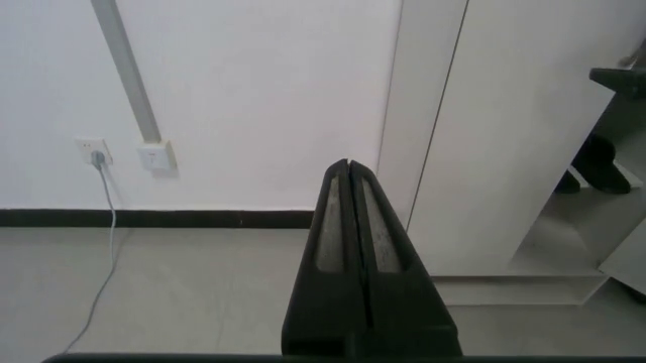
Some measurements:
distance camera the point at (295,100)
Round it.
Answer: 27 inches.
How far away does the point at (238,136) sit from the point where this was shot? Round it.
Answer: 28 inches.
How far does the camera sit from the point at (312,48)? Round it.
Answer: 24 inches.
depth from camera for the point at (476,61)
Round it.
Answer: 16 inches.
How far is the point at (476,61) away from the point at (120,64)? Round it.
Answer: 24 inches.
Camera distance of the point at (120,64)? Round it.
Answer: 24 inches.
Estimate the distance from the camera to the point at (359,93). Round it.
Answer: 26 inches.
